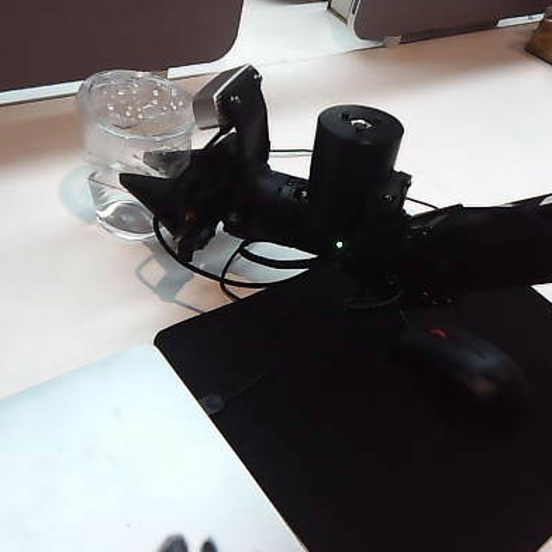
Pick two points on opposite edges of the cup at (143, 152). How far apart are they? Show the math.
Actual span ≈ 8.6 cm
Endpoints: (85, 160), (190, 147)
Span in the image = √((190 - 85)² + (160 - 147)²) = 106 px
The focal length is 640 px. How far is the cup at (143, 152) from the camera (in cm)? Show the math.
Distance = focal length · actual span / span in the image = 640 · 8.6 / 106 = 51.9 cm
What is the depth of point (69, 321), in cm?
49.9
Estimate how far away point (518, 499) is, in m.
0.461
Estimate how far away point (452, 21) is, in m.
1.002
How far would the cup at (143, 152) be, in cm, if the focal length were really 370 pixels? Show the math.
Distance = focal length · actual span / span in the image = 370 · 8.6 / 106 = 30.0 cm
